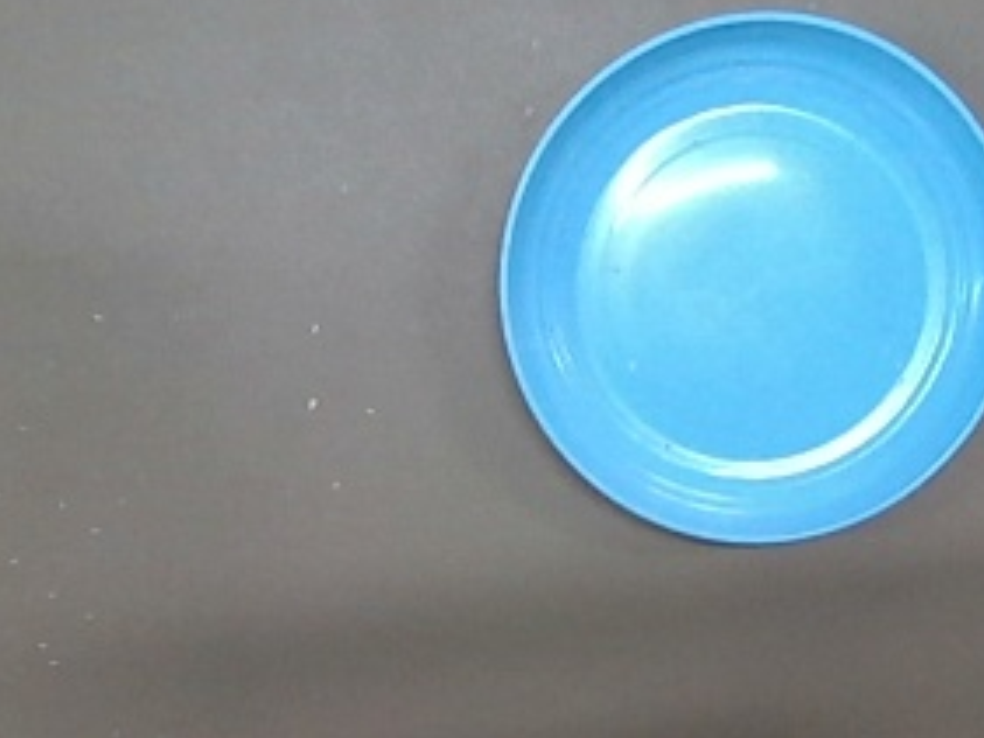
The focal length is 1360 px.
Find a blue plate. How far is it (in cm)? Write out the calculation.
Location: (761, 246)
Edges: (761, 15), (761, 540)
Size in the image = 540 - 15 = 525 px
True size ≈ 19.8 cm
Depth = focal length * true size / size in the image = 1360 * 19.8 / 525 = 51.3 cm
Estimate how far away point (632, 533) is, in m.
0.55
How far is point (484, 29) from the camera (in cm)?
51.8
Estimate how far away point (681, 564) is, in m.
0.55
